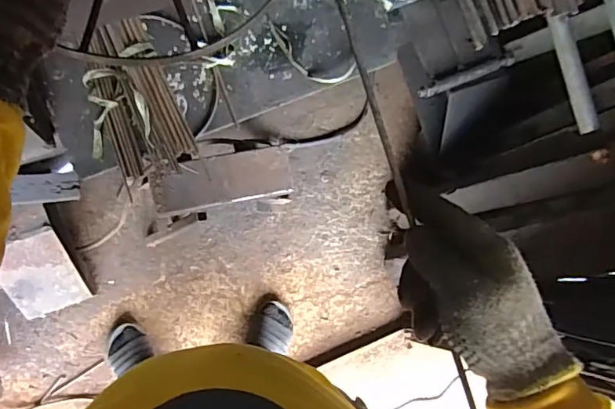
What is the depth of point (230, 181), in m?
1.02
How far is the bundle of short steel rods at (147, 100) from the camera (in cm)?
88.4
